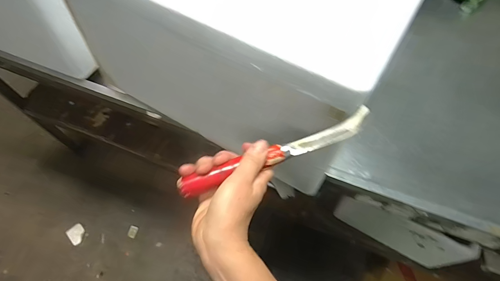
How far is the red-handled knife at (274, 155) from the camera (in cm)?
32.1
